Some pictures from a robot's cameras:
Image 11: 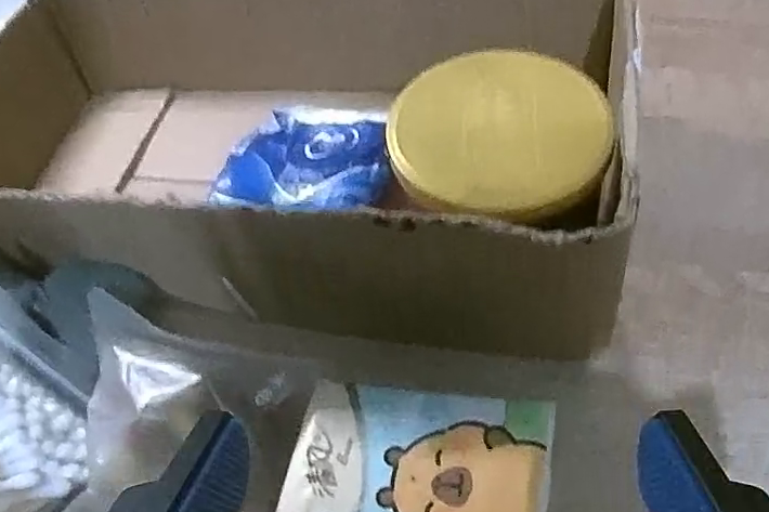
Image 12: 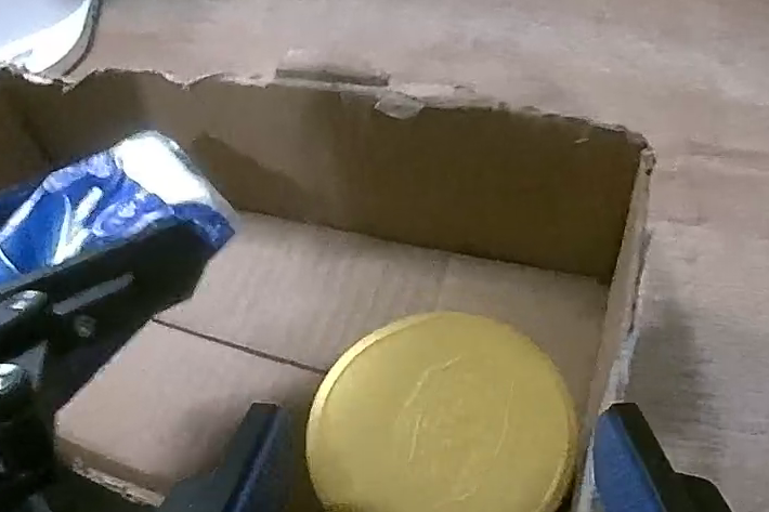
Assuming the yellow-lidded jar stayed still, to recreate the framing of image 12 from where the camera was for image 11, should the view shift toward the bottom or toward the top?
toward the top
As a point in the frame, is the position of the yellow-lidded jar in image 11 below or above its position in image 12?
above
